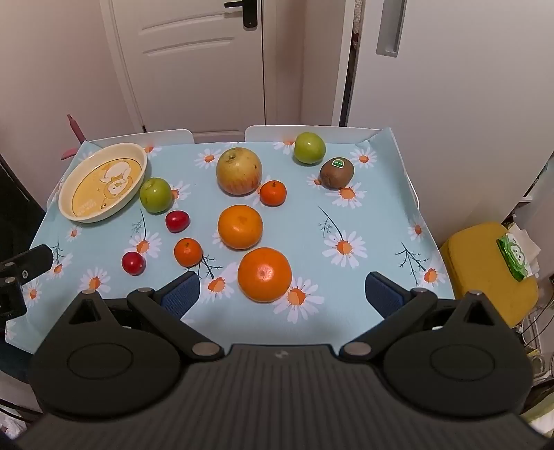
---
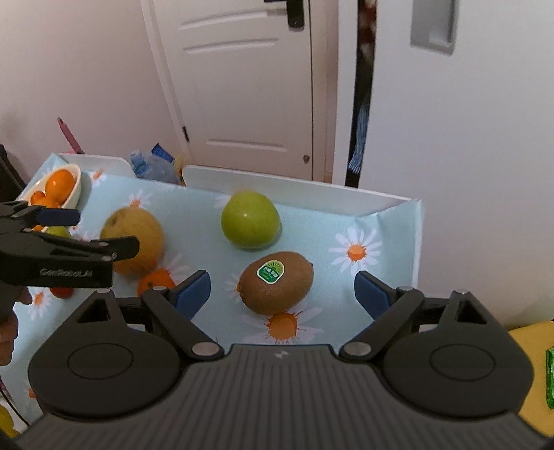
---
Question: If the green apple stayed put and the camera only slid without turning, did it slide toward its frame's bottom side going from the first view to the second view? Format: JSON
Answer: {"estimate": "no"}

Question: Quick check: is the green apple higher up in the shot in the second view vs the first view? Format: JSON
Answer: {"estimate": "no"}

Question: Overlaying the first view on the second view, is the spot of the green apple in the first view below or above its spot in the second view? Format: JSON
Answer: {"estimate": "above"}

